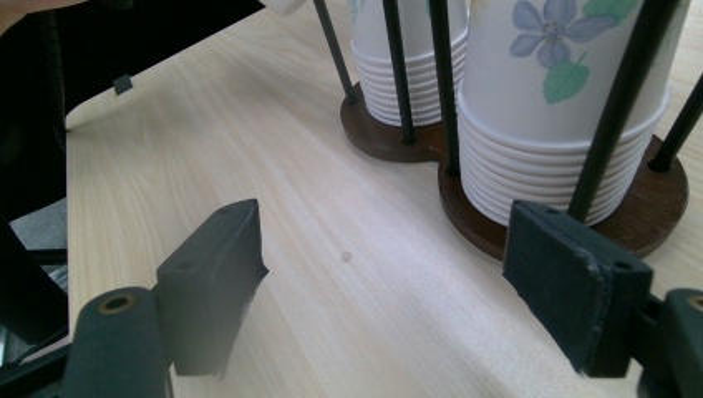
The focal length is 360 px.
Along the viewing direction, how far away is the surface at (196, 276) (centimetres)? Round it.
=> 6
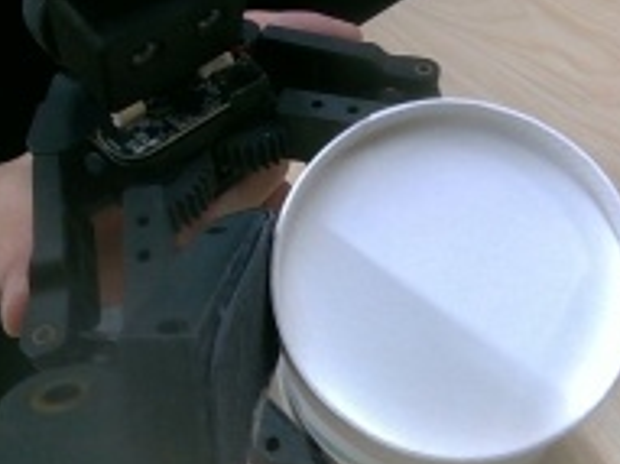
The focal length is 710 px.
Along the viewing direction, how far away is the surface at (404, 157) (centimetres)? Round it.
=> 9
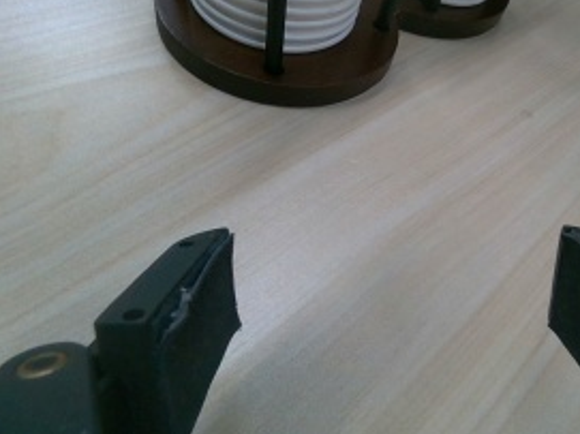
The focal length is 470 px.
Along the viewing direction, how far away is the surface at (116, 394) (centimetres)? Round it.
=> 7
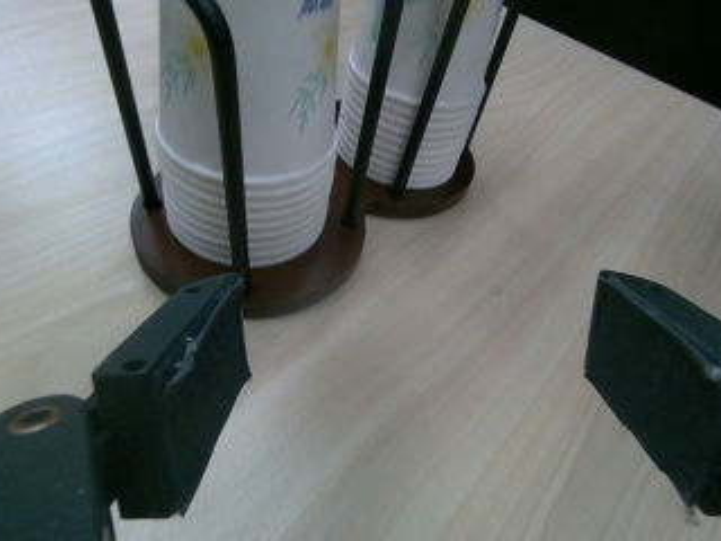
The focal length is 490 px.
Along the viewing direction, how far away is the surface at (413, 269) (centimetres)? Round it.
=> 24
